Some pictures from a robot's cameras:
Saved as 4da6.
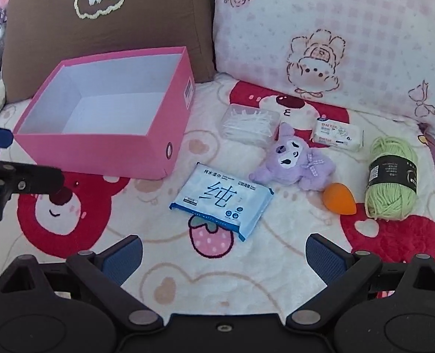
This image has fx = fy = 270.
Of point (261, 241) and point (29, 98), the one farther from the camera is point (29, 98).
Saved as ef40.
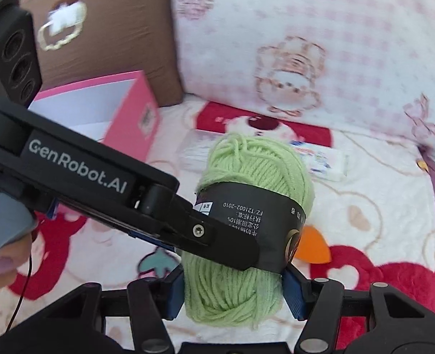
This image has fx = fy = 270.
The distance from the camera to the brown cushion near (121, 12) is 364 mm.
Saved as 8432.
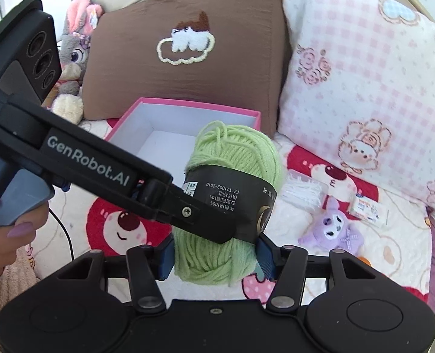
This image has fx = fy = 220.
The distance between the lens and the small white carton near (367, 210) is 366 mm.
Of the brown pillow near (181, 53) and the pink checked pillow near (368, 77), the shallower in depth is the pink checked pillow.
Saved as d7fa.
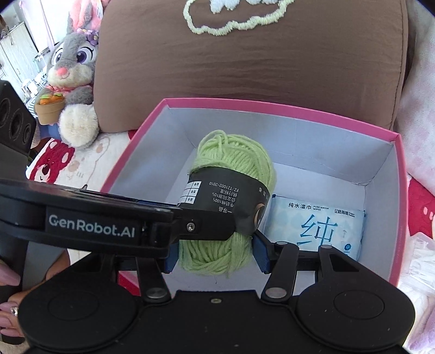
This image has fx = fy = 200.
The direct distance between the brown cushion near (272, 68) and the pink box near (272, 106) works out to 47 mm.
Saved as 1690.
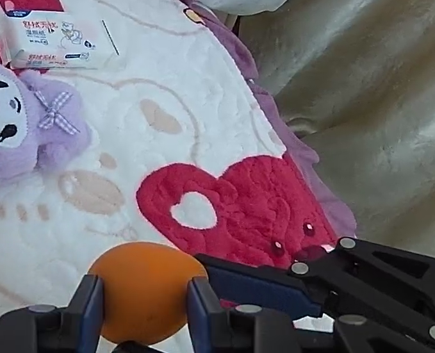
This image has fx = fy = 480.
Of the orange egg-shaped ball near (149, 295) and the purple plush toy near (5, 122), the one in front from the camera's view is the orange egg-shaped ball.
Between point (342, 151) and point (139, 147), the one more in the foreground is point (139, 147).
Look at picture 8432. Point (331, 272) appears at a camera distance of 71 mm.
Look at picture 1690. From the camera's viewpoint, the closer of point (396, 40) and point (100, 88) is point (100, 88).
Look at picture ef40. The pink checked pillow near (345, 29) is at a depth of 294 mm.
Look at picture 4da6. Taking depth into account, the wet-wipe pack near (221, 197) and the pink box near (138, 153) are 130 mm apart.
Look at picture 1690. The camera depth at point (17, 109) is 253 mm.
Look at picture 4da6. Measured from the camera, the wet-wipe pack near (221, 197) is 376 mm away.
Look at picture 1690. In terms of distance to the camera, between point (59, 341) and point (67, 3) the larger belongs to point (67, 3).
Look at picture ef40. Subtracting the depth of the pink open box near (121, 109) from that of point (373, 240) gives -60 mm.
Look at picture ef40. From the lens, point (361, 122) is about 375 mm away.
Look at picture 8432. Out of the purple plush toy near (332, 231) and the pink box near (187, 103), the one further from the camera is the pink box.
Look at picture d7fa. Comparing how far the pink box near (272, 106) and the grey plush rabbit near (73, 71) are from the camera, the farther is the grey plush rabbit.
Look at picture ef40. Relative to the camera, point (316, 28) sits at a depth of 309 mm.
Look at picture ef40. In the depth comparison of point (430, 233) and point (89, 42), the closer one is point (430, 233).
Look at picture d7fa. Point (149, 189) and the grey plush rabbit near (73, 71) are 433 mm apart.
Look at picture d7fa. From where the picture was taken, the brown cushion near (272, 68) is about 186 mm away.
